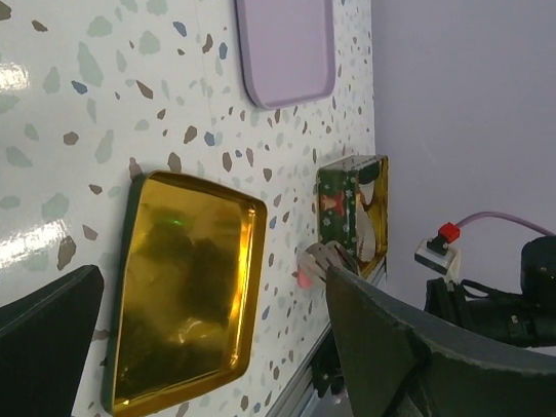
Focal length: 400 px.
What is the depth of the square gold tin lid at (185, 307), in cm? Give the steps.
Actual span ~ 18.1 cm
Endpoints: (173, 405), (201, 179)
Span in pixels = sqrt((201 - 173)**2 + (405 - 179)**2) = 228 px
Distance from the camera = focal length * actual span / span in pixels = 400 * 18.1 / 228 = 31.8 cm
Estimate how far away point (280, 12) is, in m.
0.432
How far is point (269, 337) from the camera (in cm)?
46.4
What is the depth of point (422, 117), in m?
0.749
